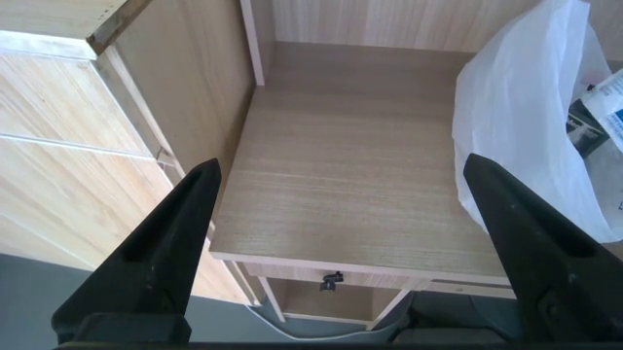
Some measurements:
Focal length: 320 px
Say which is more distant from the camera: the spot at pixel [19, 184] or the spot at pixel [189, 48].
The spot at pixel [19, 184].

What's the depth of the spot at pixel [591, 72] in this frame?
18.4 inches.

Quick one: depth of the spot at pixel [362, 156]?
19.4 inches.

Please report the distance between the lens and the spot at pixel [600, 316].
2.7 inches.

How far back from the lens is the spot at pixel [423, 171]?
18.8 inches.

Find the depth of the spot at pixel [306, 223].
16.9 inches.

